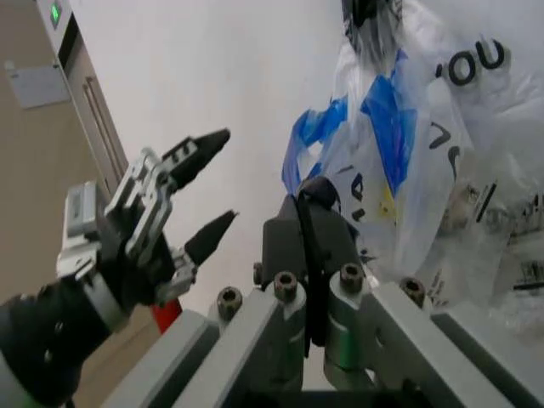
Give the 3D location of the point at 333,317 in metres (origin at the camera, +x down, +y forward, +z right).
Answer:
(0.029, 0.094, 0.022)

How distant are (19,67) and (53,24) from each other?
1881 millimetres

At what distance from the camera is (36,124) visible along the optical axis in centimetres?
171.1

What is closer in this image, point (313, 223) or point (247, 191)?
point (313, 223)

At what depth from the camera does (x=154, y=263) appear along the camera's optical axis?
225 mm

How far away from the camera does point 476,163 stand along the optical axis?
1.078ft

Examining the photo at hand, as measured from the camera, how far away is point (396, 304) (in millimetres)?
75

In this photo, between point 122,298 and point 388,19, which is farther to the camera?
point 388,19

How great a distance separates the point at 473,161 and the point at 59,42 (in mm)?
4059

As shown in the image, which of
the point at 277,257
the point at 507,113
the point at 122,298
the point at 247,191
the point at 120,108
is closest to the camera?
the point at 277,257

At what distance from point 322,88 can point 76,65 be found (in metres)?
3.846

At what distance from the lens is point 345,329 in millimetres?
91

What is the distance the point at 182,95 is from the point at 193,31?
11.9 cm

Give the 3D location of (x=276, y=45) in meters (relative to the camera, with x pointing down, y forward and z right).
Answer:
(-0.214, 0.494, 0.011)

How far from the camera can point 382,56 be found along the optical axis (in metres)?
0.371

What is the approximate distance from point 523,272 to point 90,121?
13.088ft

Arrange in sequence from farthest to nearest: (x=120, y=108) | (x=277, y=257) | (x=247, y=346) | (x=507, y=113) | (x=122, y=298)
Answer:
(x=120, y=108)
(x=507, y=113)
(x=122, y=298)
(x=277, y=257)
(x=247, y=346)

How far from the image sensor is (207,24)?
1.859 feet

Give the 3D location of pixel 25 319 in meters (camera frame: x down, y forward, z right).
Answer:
(0.058, 0.181, -0.164)

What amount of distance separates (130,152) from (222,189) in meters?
0.383

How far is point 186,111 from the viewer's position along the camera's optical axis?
0.669 m

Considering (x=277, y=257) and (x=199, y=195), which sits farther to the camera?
(x=199, y=195)

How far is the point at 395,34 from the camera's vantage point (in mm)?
355
